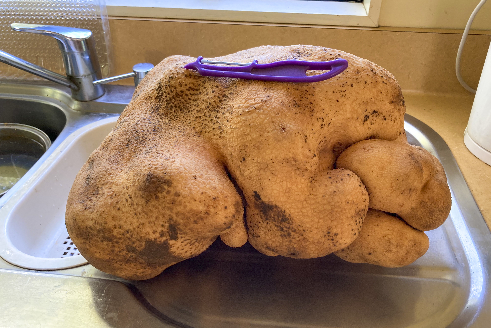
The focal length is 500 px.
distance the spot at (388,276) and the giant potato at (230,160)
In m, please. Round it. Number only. 0.24
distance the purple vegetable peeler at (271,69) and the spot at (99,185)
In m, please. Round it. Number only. 0.22
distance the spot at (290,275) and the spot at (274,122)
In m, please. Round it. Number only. 0.20
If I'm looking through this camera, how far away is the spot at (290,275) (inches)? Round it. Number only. 23
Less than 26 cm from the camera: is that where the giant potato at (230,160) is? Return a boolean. False
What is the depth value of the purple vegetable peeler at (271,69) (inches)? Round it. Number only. 21
